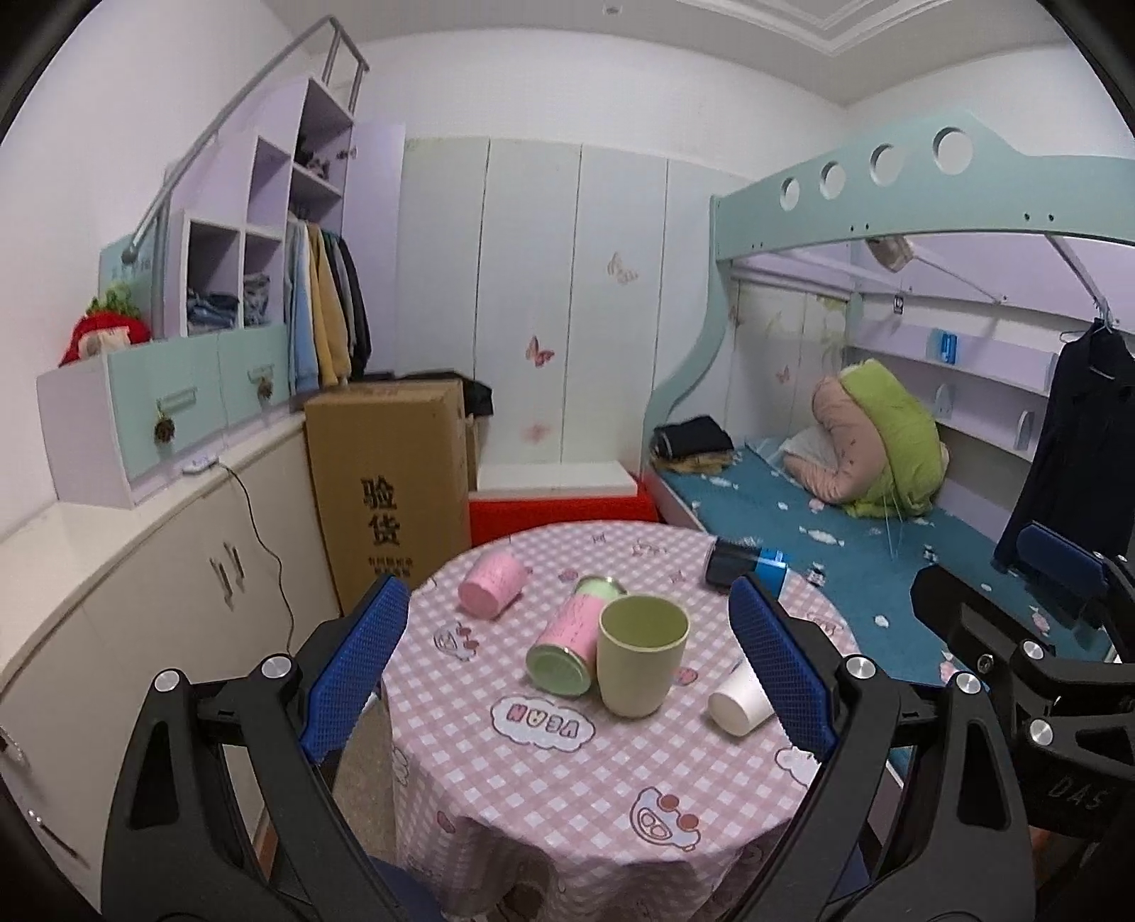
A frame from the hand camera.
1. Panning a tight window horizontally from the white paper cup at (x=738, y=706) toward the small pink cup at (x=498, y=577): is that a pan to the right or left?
left
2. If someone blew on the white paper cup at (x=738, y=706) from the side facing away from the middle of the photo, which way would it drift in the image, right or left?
left
